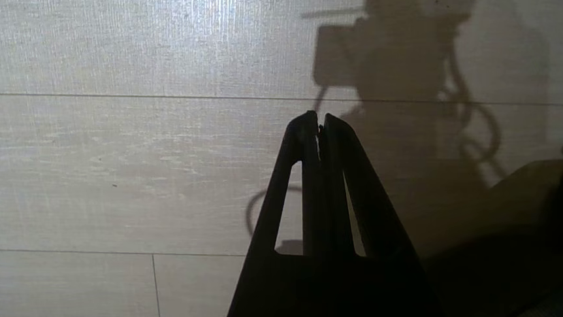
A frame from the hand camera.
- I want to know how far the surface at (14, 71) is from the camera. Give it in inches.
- around 17.1 inches
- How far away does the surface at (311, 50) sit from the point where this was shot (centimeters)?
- around 42.5 centimeters
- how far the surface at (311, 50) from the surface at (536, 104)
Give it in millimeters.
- around 246 millimeters
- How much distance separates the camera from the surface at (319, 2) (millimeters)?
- around 407 millimeters
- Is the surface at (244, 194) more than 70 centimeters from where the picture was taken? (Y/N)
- N
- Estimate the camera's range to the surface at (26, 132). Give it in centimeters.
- around 46.2 centimeters
